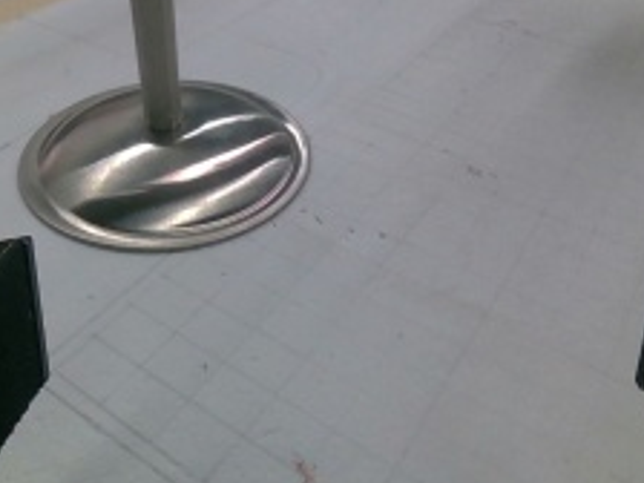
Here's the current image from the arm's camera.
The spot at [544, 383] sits 9.3 inches from the camera.
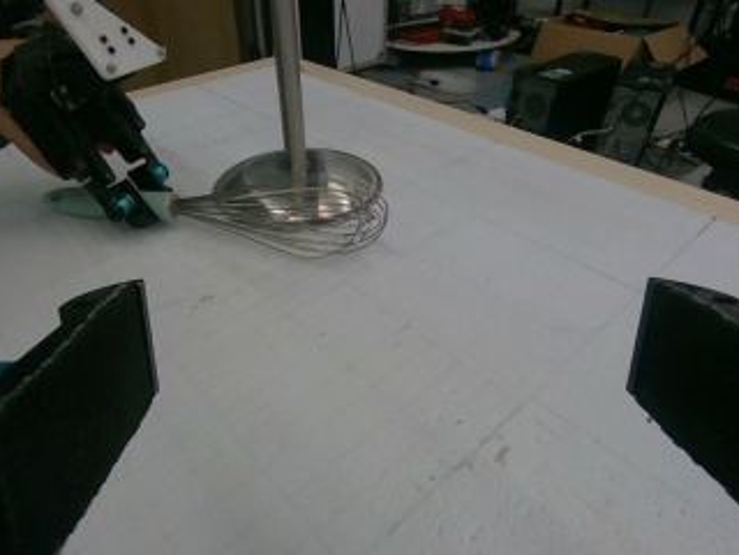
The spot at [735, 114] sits 44.7 inches from the camera.
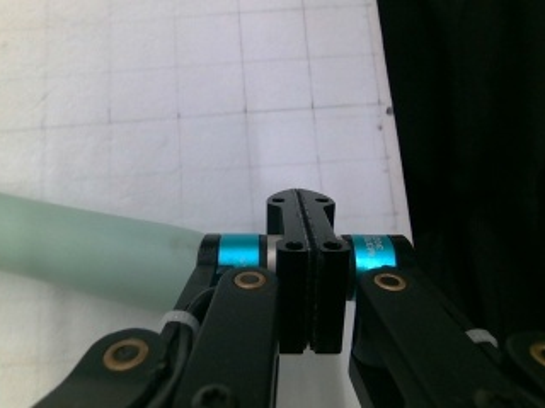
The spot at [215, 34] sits 5.3 inches from the camera.
